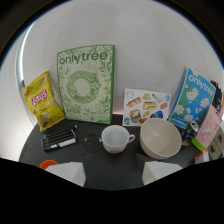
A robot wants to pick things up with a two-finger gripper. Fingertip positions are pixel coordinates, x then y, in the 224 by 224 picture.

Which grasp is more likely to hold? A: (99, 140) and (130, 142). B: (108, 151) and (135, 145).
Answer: A

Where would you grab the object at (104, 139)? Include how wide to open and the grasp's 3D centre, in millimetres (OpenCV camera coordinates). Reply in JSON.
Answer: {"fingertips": [[100, 142], [129, 144]], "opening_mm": 90, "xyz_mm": [9, 95, 256]}

